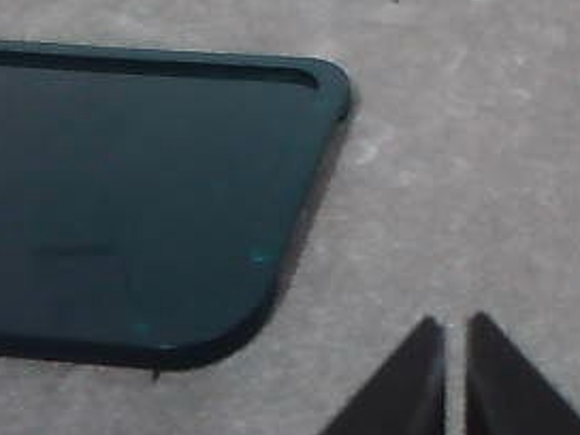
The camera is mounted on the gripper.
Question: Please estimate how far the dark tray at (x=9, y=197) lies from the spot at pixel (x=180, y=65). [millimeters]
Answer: approx. 94 mm

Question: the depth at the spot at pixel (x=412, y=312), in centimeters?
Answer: approx. 29.1 cm

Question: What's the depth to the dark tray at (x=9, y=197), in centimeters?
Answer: approx. 35.0 cm

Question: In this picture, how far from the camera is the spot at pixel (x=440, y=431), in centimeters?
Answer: approx. 11.0 cm

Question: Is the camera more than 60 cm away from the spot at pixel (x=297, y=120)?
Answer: no

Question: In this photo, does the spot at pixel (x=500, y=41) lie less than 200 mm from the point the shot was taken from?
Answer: no

